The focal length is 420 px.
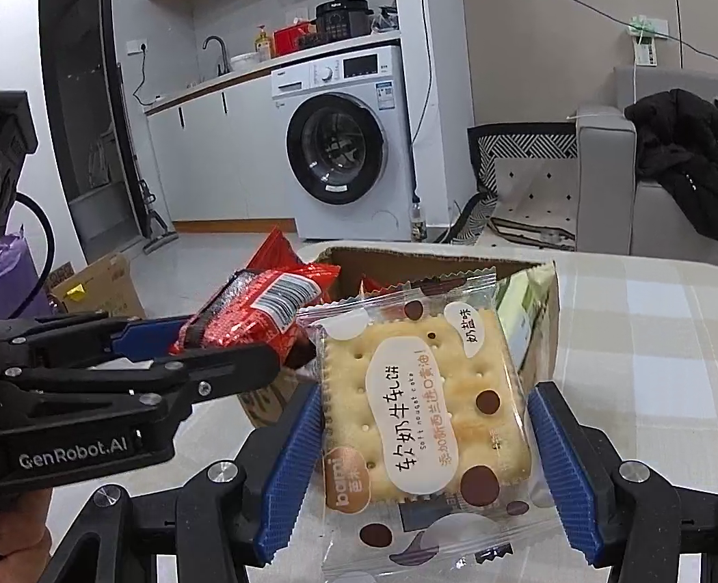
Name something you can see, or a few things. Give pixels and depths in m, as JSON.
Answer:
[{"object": "cracker pack", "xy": [420, 395], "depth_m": 0.117}]

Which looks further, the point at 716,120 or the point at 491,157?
the point at 491,157

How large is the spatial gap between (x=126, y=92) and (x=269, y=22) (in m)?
1.043

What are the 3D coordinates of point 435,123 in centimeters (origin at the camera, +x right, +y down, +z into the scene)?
(30.1, -70.2, 162.7)

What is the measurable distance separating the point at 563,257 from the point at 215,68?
284.6 centimetres

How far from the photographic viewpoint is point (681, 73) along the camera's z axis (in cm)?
129.5

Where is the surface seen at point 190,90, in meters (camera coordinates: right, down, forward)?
(-1.057, -1.182, 2.175)

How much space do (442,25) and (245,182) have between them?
1.339m

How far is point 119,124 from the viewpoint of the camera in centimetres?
235.4

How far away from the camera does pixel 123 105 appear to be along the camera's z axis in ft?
7.427

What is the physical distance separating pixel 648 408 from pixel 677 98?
135.4 centimetres

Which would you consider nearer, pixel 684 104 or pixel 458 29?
pixel 684 104

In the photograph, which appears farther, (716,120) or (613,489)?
(716,120)

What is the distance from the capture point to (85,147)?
2931 mm

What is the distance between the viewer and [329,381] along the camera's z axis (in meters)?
0.125

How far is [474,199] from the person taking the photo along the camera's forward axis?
6.781ft

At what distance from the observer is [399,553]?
0.104 meters

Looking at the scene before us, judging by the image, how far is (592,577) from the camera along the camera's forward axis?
17.9cm
